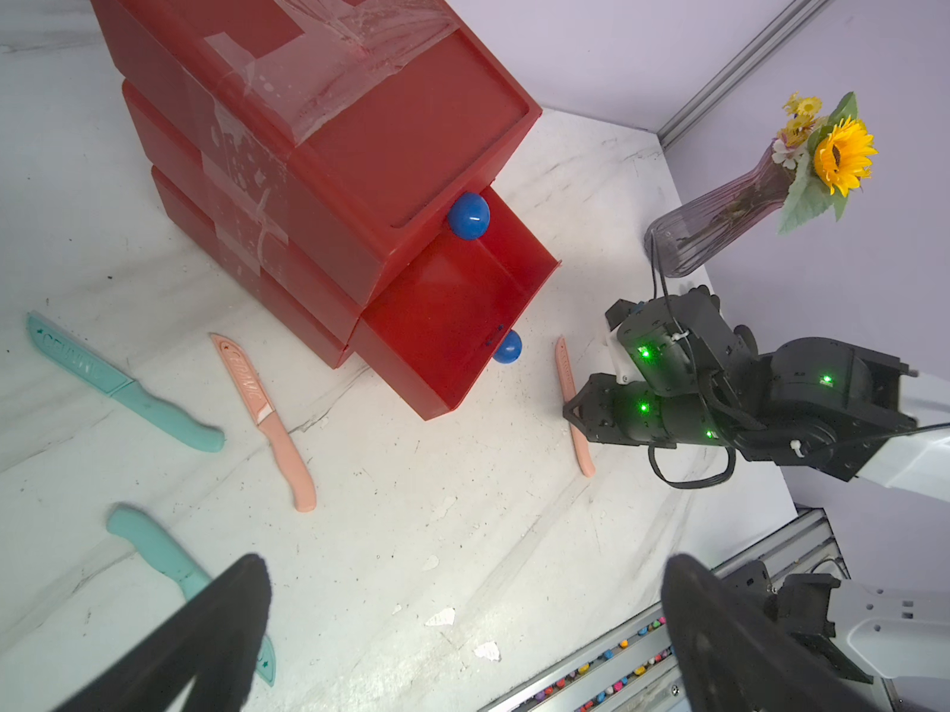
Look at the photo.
1. Ignoring left-right and up-down, how far ahead of the fingers along the gripper's pointing direction is the pink knife seen at (292,468)?
21.1 centimetres
2. How far apart sideways are the gripper tips and the pink knife seen at (292,468), and in what direction?
Left by 15.9 centimetres
